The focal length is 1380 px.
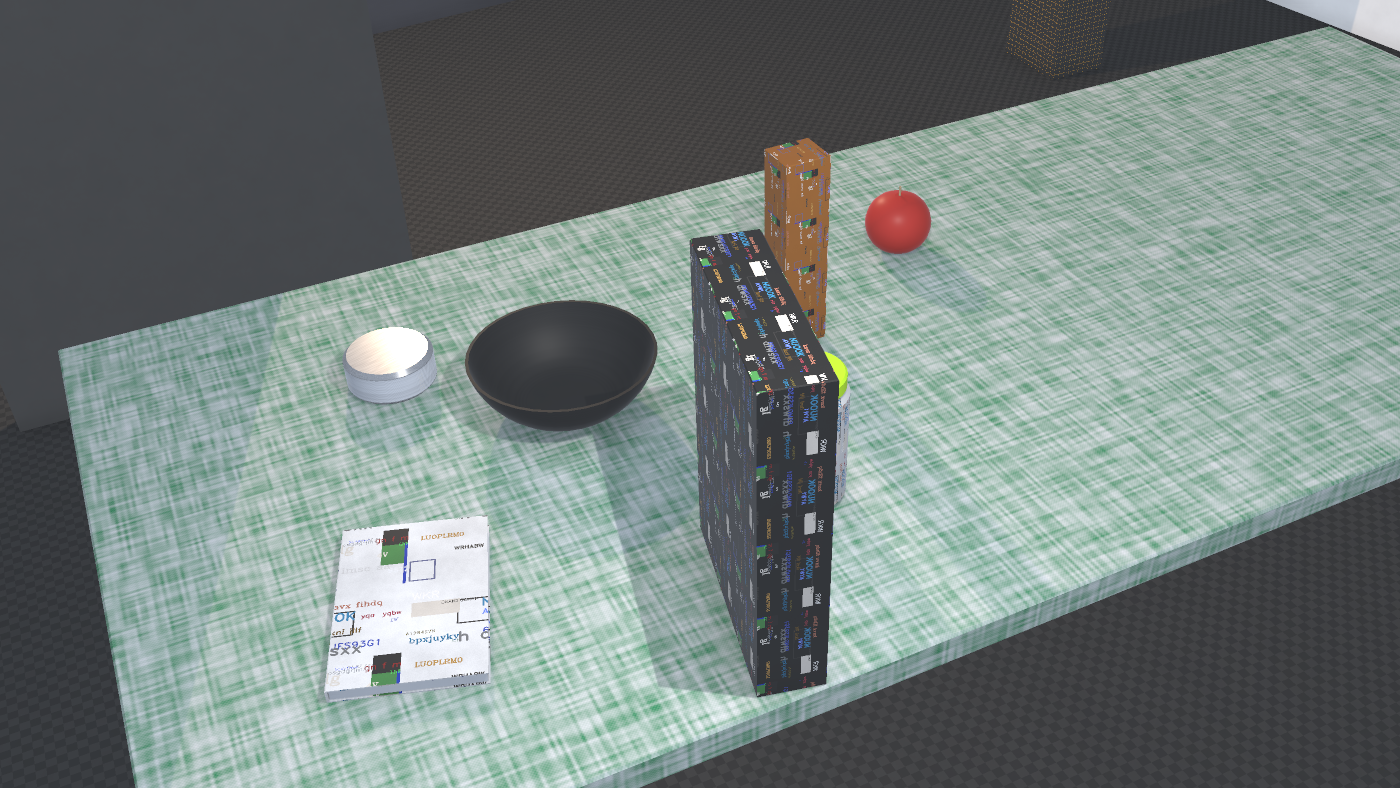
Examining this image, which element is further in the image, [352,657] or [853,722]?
[853,722]

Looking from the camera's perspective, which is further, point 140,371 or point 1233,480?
point 140,371

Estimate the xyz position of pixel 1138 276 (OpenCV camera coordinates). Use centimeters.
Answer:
(45.7, -12.3, 143.4)

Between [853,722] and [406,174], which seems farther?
[406,174]

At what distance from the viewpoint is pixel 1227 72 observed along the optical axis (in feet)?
5.983

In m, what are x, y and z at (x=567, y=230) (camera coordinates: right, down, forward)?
(-0.148, -0.183, 1.541)

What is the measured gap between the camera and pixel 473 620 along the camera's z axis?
3.453 feet

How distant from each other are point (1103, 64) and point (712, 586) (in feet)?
9.445

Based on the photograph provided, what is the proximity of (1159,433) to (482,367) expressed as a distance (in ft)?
2.023

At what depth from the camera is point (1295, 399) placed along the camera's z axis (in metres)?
1.262

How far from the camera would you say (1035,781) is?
1805mm

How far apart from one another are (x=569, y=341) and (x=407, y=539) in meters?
0.287

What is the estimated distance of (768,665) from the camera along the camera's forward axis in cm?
98.1

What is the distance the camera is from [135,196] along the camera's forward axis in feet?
7.589

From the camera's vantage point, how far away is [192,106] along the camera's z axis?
2273 millimetres

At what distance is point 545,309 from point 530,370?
0.061 m

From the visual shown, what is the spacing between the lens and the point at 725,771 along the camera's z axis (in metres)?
1.831
